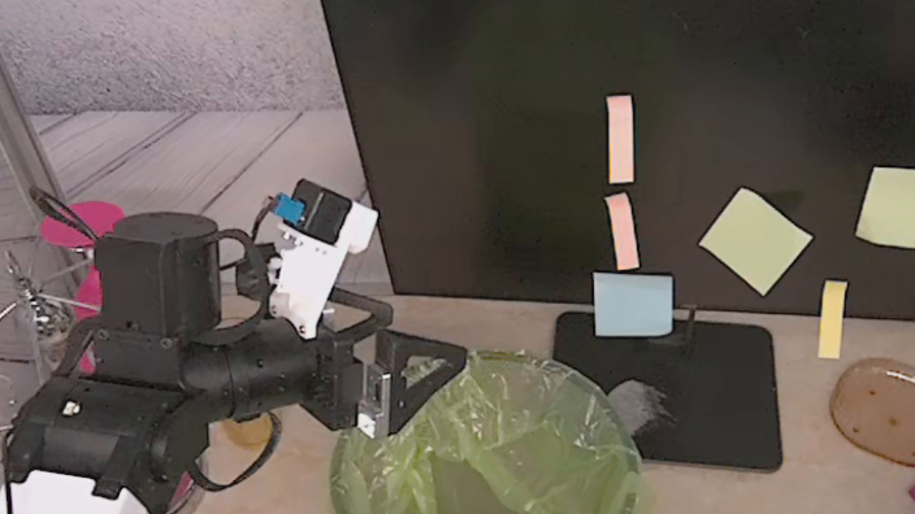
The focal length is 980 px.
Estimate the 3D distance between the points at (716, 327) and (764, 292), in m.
0.27
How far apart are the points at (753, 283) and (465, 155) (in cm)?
42.8
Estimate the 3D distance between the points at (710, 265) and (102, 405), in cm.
57.3
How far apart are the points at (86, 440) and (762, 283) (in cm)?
60.5
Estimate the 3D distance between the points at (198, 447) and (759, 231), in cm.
52.1
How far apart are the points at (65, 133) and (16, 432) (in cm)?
70.2
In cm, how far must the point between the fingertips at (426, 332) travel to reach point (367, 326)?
5.2
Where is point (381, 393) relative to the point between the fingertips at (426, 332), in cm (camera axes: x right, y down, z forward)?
-2.0, 4.0, -9.5
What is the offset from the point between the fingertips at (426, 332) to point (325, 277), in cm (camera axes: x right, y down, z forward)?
-5.6, -3.2, -8.7
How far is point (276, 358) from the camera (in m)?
0.60
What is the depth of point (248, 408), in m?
0.60
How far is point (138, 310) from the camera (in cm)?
52.7
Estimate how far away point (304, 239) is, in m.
0.59
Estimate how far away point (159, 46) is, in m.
1.02
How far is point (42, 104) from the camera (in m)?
1.07
